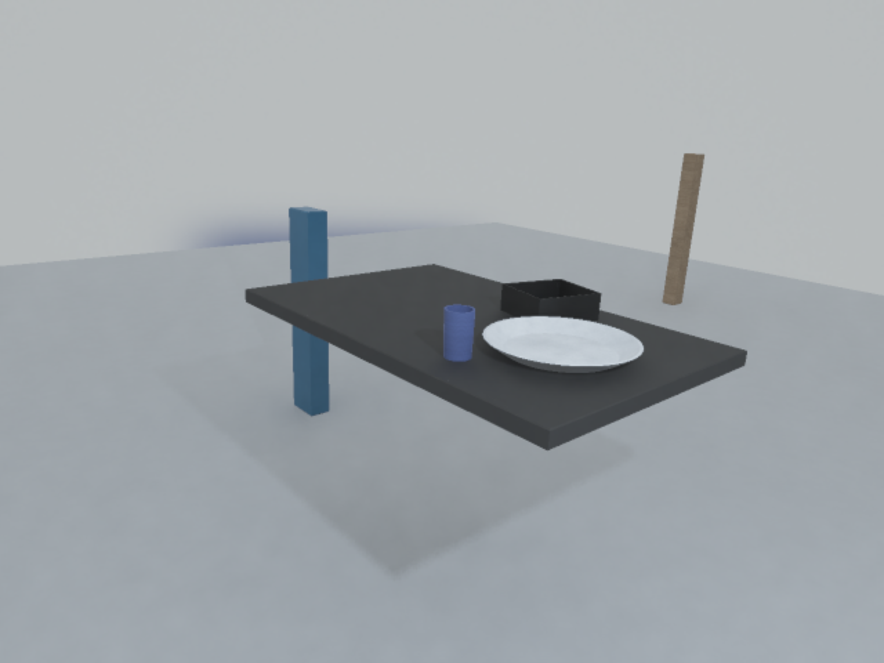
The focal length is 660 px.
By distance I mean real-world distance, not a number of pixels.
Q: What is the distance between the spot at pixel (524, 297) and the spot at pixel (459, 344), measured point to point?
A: 28 cm.
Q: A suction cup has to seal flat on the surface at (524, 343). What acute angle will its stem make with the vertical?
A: 0°.
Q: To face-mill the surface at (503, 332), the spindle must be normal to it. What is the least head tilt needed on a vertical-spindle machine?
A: 33°.
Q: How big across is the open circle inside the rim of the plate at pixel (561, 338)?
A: 25 cm.
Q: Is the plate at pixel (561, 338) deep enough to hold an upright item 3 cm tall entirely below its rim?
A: No.
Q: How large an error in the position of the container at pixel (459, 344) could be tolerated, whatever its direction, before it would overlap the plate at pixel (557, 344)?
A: 2 cm.
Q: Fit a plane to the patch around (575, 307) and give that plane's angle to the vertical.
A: 0°.
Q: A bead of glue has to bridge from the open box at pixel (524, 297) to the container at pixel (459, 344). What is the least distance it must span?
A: 21 cm.
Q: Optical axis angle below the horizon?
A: 17°.
